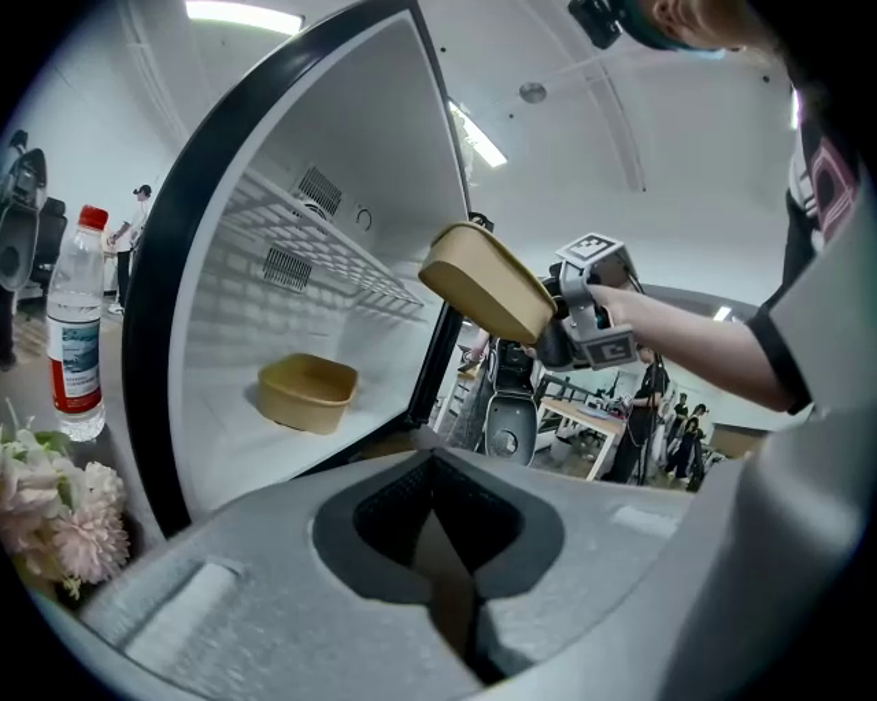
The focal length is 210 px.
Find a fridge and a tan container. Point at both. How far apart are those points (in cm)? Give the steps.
Fridge: at (296, 218), depth ~ 13.2 cm
Tan container: at (467, 269), depth ~ 18.5 cm
Offset across the image ~ 14.5 cm
Depth offset = 18.5 - 13.2 = 5.3 cm
Total distance = sqrt(offset across the image**2 + depth offset**2) = sqrt(14.5**2 + 5.3**2) = 15.4 cm
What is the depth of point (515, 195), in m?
2.428
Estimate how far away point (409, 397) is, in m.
0.422
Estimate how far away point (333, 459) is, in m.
0.206
